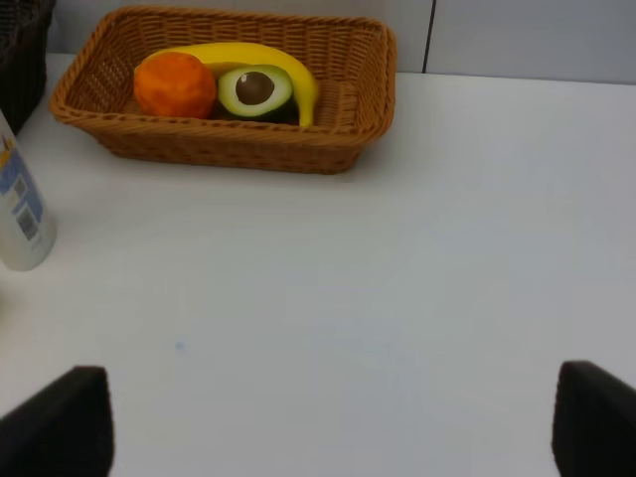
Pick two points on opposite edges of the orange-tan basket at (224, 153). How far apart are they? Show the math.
Physical span ≈ 30.0 cm
Edge pixels: (61, 80), (394, 99)
Span in pixels = √((394 − 61)² + (99 − 80)²) = 334 px
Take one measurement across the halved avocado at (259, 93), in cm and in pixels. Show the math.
Physical span ≈ 7.3 cm
Edge pixels: (218, 93), (292, 93)
Span in pixels = 292 − 218 = 74 px
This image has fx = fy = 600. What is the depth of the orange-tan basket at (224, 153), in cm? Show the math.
Depth = focal length × physical span ÷ span in pixels = 600 × 30.0 ÷ 334 = 53.9 cm
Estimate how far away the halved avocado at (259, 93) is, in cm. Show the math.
Depth = focal length × physical span ÷ span in pixels = 600 × 7.3 ÷ 74 = 59.2 cm
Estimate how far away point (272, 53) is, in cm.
60.7
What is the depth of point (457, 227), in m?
0.518
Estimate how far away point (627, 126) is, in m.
0.615
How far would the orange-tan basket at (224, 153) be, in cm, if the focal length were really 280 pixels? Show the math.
Depth = focal length × physical span ÷ span in pixels = 280 × 30.0 ÷ 334 = 25.1 cm
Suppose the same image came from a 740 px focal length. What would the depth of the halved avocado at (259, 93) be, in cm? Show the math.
Depth = focal length × physical span ÷ span in pixels = 740 × 7.3 ÷ 74 = 73.0 cm
